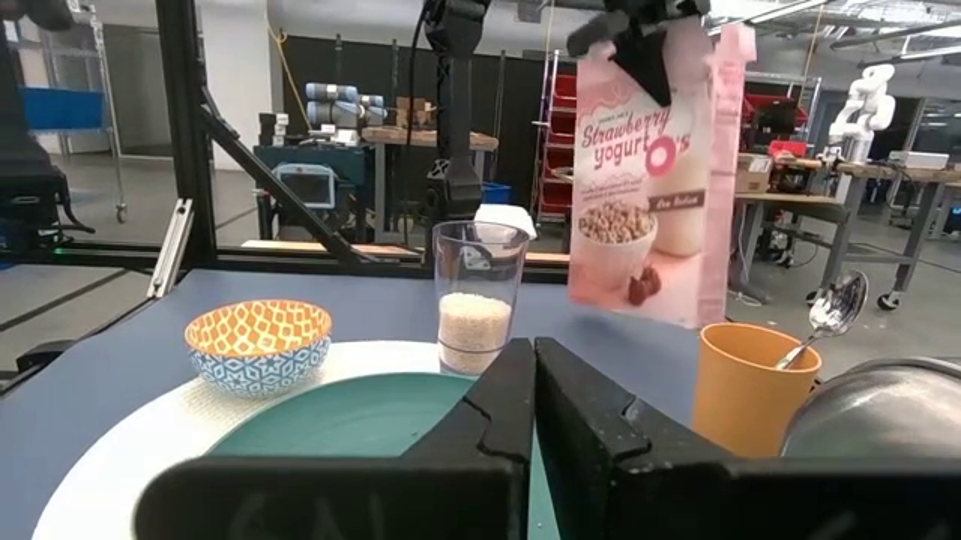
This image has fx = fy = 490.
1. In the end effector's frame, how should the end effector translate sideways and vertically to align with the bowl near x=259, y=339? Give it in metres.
0.224m to the left, then 0.167m down.
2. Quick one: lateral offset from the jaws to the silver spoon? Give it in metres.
0.243m to the right.
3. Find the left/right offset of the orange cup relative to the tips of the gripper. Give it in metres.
0.172m to the right.
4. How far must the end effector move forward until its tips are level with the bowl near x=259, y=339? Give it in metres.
0.311m.
